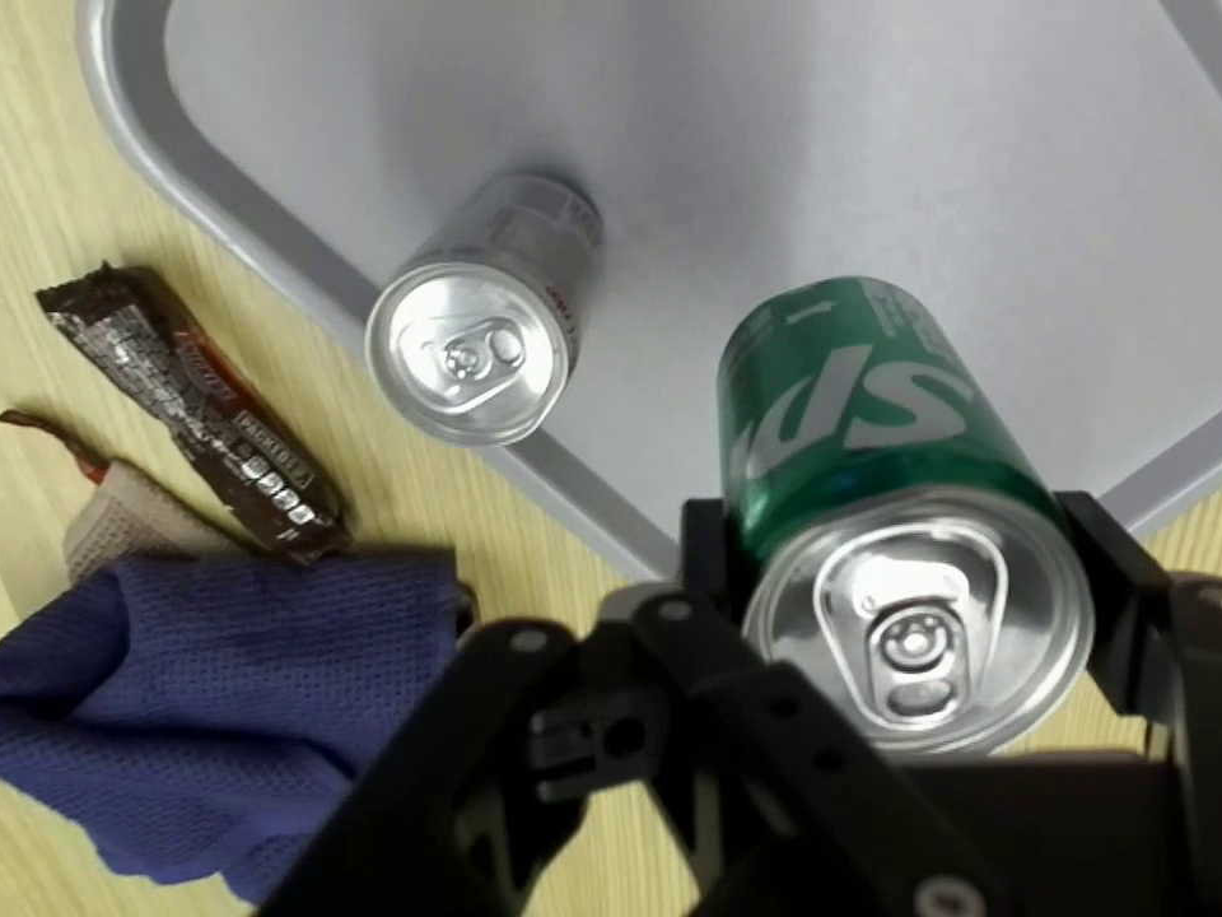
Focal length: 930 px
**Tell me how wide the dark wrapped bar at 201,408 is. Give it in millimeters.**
~33 mm.

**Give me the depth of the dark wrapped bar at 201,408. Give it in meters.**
~0.343 m.

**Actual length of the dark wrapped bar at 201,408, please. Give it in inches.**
~5.2 in.

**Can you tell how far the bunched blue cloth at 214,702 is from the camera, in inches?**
~14.4 in.

